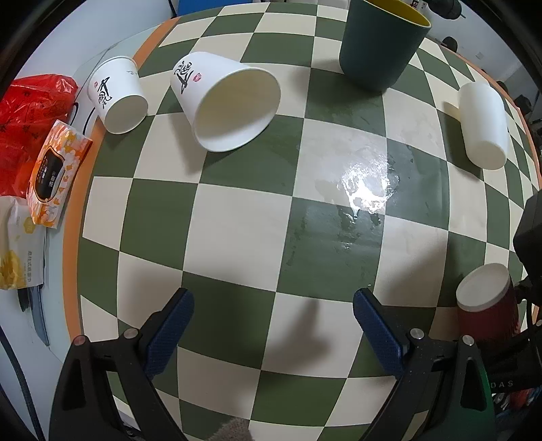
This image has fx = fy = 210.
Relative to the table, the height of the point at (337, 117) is 0 millimeters.
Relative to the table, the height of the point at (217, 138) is 16 millimeters.
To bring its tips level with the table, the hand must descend 29 millimeters.
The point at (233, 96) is 20 millimeters above the table.
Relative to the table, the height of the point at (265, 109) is 16 millimeters.
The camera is 162 millimeters above the table.
